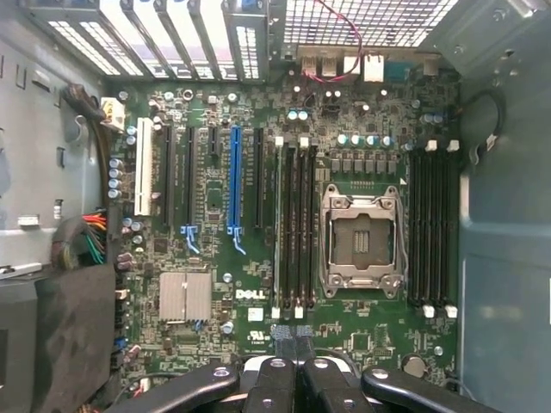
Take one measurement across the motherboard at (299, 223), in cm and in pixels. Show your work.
Physical span ~ 26.1 cm
Opposite edges: (122, 223), (409, 224)
Span in the image = sqrt((409 - 122)**2 + (224 - 223)**2) = 287 px
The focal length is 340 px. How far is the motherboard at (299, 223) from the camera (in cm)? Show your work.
Distance from the camera = focal length * physical span / span in the image = 340 * 26.1 / 287 = 30.9 cm
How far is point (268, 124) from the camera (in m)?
0.315
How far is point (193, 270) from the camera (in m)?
0.309
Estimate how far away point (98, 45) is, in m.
0.248
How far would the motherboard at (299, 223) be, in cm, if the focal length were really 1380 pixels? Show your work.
Distance from the camera = focal length * physical span / span in the image = 1380 * 26.1 / 287 = 125.5 cm
